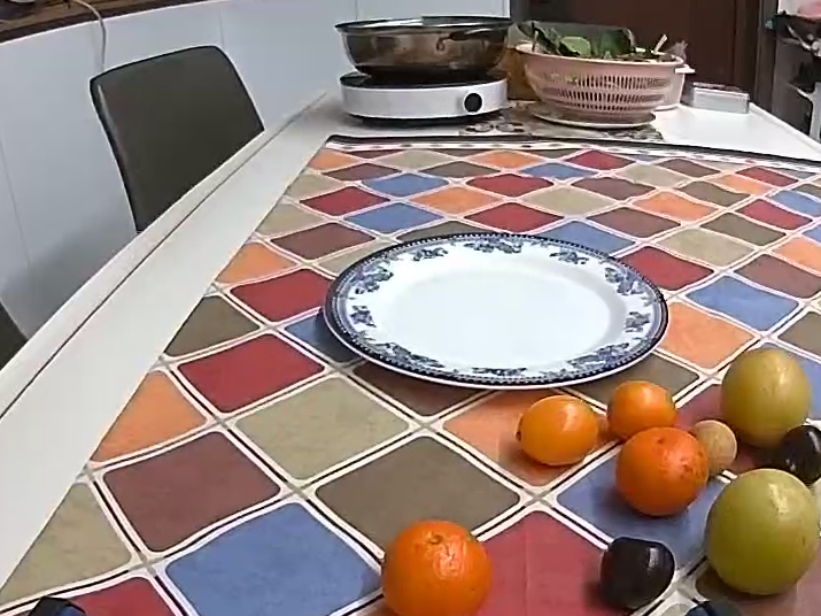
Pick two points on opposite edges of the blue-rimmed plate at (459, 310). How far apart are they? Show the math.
Real size ≈ 22.0 cm
Opposite edges: (325, 309), (666, 309)
Size in pixels = 666 - 325 = 341 px
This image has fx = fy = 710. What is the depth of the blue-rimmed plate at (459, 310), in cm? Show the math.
Distance = focal length · real size / size in pixels = 710 · 22.0 / 341 = 45.8 cm
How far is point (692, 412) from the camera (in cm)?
35.8
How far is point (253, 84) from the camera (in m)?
2.06
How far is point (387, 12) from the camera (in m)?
1.93
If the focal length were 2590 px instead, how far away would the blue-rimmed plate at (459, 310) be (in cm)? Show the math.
Distance = focal length · real size / size in pixels = 2590 · 22.0 / 341 = 167.1 cm
